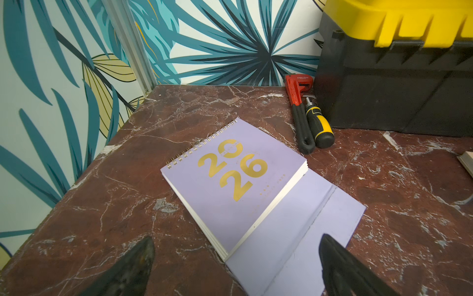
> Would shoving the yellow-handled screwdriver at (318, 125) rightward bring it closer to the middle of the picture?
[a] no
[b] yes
[a]
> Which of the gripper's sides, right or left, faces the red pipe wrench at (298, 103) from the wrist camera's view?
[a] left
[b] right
[b]
